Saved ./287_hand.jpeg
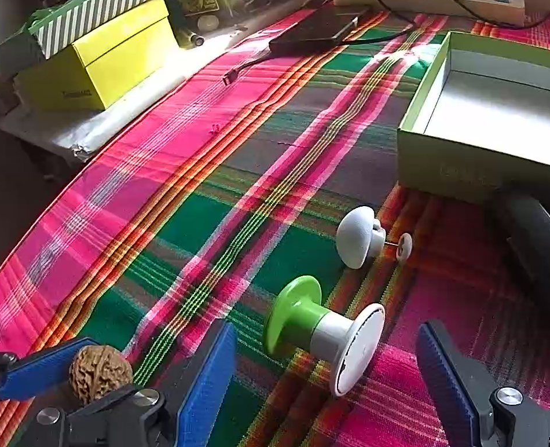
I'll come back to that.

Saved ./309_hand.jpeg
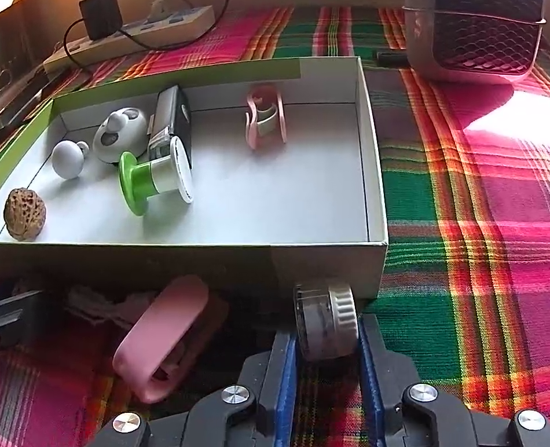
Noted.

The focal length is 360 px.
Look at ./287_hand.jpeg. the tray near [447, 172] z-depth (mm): 148
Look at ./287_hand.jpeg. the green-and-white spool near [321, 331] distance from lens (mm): 109
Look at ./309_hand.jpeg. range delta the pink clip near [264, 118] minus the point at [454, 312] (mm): 80
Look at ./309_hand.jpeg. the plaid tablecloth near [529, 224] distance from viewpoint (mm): 145
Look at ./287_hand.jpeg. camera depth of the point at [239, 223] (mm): 188
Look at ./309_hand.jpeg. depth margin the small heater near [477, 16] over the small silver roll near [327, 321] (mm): 85
